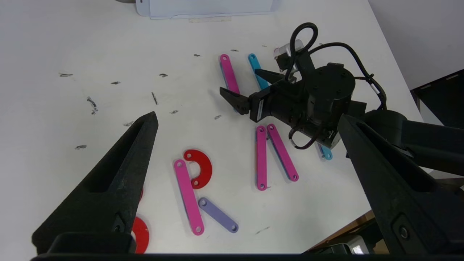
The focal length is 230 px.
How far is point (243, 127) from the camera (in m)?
0.482
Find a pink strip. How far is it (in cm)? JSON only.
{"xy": [181, 170], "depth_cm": 40.3}
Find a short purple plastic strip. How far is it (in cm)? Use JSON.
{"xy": [213, 211], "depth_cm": 41.0}
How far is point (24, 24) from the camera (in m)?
0.386
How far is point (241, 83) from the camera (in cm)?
50.9
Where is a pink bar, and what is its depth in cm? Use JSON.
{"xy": [261, 168], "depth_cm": 46.1}
